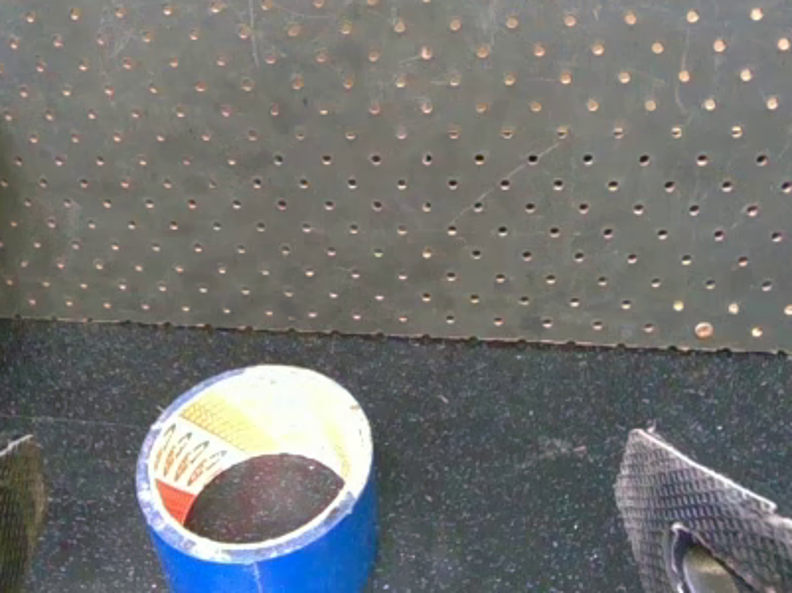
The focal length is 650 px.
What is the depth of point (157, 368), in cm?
36.2
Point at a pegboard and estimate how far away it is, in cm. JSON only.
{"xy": [557, 115], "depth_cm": 31.1}
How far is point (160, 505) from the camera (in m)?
0.21
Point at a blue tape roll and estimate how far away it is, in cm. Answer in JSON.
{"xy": [311, 562], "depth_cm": 20.1}
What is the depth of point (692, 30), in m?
0.29
